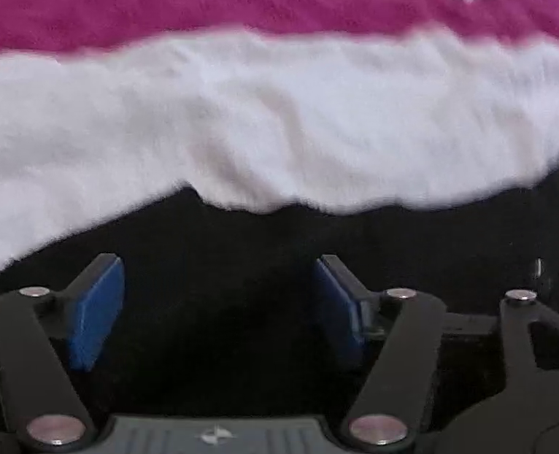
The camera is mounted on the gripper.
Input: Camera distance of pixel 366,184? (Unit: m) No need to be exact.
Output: Close to 0.26 m.
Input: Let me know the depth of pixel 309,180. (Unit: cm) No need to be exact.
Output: Depth: 25 cm.
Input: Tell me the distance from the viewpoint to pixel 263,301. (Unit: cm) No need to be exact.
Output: Its depth is about 19 cm.
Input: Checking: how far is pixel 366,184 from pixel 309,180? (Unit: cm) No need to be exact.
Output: It's about 3 cm.
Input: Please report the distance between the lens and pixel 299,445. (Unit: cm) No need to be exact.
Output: 6 cm, roughly.
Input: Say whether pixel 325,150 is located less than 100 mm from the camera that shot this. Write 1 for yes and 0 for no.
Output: 0
